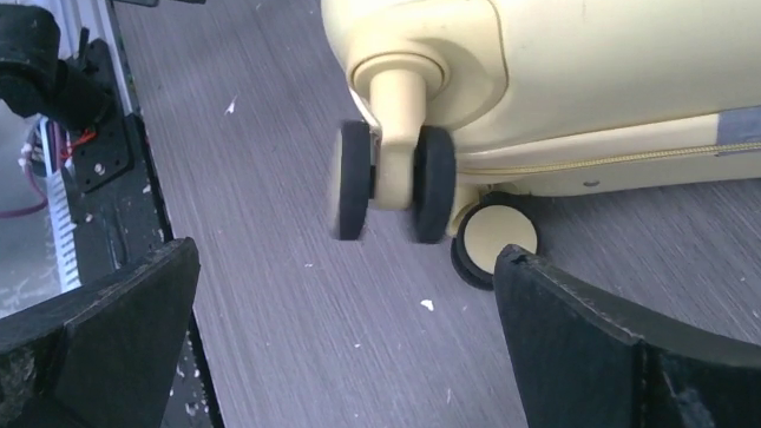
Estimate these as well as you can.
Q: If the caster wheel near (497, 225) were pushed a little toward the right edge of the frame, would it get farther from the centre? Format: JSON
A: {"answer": "yes"}
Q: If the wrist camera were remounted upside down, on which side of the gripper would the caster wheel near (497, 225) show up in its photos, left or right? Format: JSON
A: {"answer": "left"}
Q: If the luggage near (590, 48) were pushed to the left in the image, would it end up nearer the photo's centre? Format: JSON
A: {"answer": "yes"}
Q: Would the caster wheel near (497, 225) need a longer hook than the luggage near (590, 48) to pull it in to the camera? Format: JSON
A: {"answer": "yes"}
